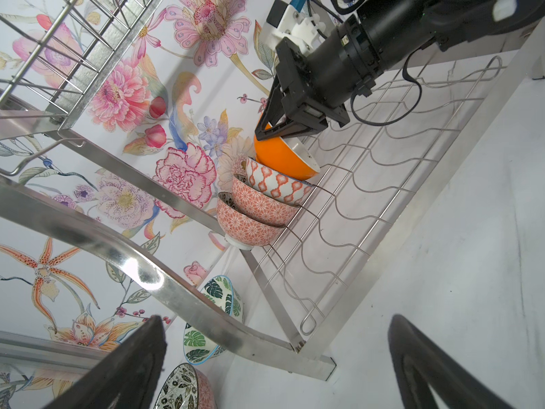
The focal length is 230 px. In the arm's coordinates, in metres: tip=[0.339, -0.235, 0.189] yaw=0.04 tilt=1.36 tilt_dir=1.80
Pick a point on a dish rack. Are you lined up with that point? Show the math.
Dish rack: pixel (376, 192)
Spot straight below the gripper: (426, 393)
Error right in the image ≈ 0.031 m (as if seen from straight overhead; perspective puts the point's pixel left of the landing spot)
Error up in the image ≈ 0.203 m
Image right, in the arm's axes = (cos(yaw), sin(yaw)) = (cos(0.04), sin(0.04)) = (0.999, 0.040)
Image up, in the arm's axes = (-sin(yaw), cos(yaw)) = (-0.040, 0.999)
Move = error right × image right + error up × image up = 0.031 × (0.999, 0.040) + 0.203 × (-0.040, 0.999) = (0.023, 0.204) m
Goal = tip + move = (0.339, -0.235) + (0.023, 0.204) = (0.362, -0.031) m
Length of the move = √(0.023² + 0.204²) = 0.205 m
Lined up (within 0.02 m)? 0.205 ≥ 0.02, so no
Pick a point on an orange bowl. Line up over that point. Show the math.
Orange bowl: pixel (281, 154)
Spot straight below the gripper: (426, 393)
Error right in the image ≈ -0.034 m
Error up in the image ≈ 0.218 m
Image right, in the arm's axes = (cos(yaw), sin(yaw)) = (cos(0.04), sin(0.04)) = (0.999, 0.040)
Image up, in the arm's axes = (-sin(yaw), cos(yaw)) = (-0.040, 0.999)
Move = error right × image right + error up × image up = -0.034 × (0.999, 0.040) + 0.218 × (-0.040, 0.999) = (-0.043, 0.216) m
Goal = tip + move = (0.339, -0.235) + (-0.043, 0.216) = (0.296, -0.019) m
Length of the move = √((-0.043)² + 0.216²) = 0.220 m
Lined up before moving (within 0.02 m)? 0.220 ≥ 0.02, so no
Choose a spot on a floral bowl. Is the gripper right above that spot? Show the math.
Floral bowl: pixel (274, 213)
Spot straight below the gripper: (426, 393)
Error right in the image ≈ -0.090 m
Error up in the image ≈ 0.187 m
Image right, in the arm's axes = (cos(yaw), sin(yaw)) = (cos(0.04), sin(0.04)) = (0.999, 0.040)
Image up, in the arm's axes = (-sin(yaw), cos(yaw)) = (-0.040, 0.999)
Move = error right × image right + error up × image up = -0.090 × (0.999, 0.040) + 0.187 × (-0.040, 0.999) = (-0.097, 0.183) m
Goal = tip + move = (0.339, -0.235) + (-0.097, 0.183) = (0.242, -0.052) m
Length of the move = √((-0.097)² + 0.183²) = 0.207 m
Lined up (within 0.02 m)? 0.207 ≥ 0.02, so no
